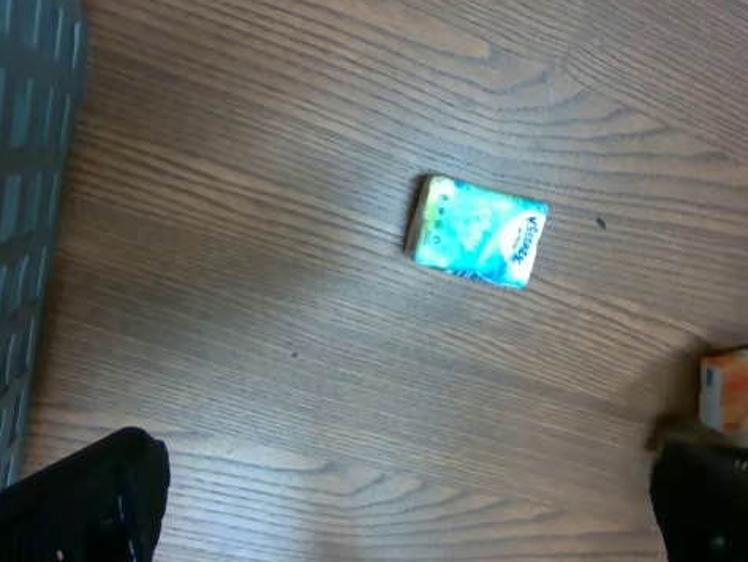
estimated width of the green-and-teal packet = 2.0 in.
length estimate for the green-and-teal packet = 2.9 in.
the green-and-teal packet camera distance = 11.7 in.
